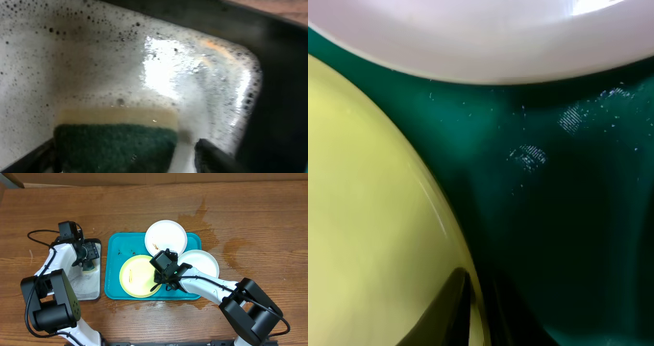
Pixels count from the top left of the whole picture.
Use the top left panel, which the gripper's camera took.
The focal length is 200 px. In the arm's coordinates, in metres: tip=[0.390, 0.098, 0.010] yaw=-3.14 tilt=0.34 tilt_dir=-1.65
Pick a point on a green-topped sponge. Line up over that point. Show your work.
Green-topped sponge: at (117, 147)
Going straight down, the gripper lands at: (127, 147)
Error right in the image ≈ -0.004 m
Error up in the image ≈ 0.004 m
Image right, in the arm's axes = (cos(yaw), sin(yaw)) = (cos(-3.14), sin(-3.14)) = (-1.000, -0.002)
Image up, in the arm's axes = (-sin(yaw), cos(yaw)) = (0.002, -1.000)
Move = error right * image right + error up * image up = -0.004 * (-1.000, -0.002) + 0.004 * (0.002, -1.000) = (0.004, -0.004) m
Target = tip + move = (0.390, 0.098) + (0.004, -0.004) = (0.394, 0.094) m
Length of the move = sqrt(0.004^2 + (-0.004)^2) = 0.006 m
Lined up before moving (within 0.02 m)? 0.006 < 0.02, so yes
